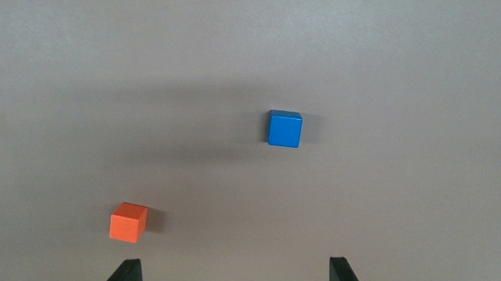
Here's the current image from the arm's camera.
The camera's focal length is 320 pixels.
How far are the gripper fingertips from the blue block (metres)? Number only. 0.362
